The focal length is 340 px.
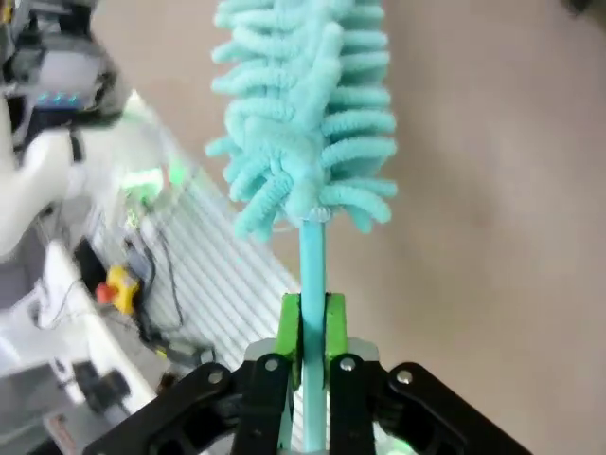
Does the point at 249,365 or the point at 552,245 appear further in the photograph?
the point at 552,245

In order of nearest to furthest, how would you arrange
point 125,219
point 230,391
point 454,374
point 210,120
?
point 230,391 < point 454,374 < point 210,120 < point 125,219

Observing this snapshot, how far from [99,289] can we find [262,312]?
377mm

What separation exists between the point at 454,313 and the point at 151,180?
54.0 centimetres

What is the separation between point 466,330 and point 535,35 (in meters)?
0.280

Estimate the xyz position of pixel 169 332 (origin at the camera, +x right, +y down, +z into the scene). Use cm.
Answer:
(-29.8, 21.8, 70.2)

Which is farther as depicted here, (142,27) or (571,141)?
(142,27)

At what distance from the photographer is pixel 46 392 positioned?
187.9 cm

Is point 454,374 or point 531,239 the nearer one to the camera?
point 531,239

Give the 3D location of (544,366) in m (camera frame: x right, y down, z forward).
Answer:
(0.239, 0.130, 0.260)

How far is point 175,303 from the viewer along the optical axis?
0.669 meters

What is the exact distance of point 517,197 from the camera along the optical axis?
9.92 inches

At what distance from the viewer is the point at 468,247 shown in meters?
0.281

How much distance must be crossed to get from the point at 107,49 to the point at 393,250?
21.17 inches

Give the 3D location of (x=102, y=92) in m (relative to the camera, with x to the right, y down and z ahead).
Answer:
(-1.256, -0.889, 1.765)

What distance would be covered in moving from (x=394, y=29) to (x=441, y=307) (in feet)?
0.864

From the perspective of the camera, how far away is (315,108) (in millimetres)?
101

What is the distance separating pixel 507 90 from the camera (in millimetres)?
236

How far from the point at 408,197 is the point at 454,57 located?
13.5 centimetres

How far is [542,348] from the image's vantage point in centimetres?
26.0

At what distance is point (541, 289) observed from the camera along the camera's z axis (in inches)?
10.01

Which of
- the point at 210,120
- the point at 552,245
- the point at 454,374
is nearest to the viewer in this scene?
the point at 552,245

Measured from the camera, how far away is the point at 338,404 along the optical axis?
8.5cm
